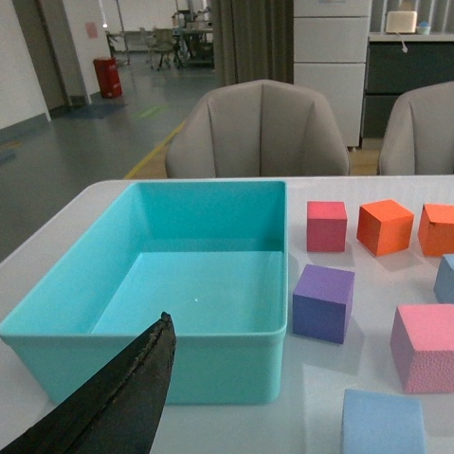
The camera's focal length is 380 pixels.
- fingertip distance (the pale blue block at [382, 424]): 22 centimetres
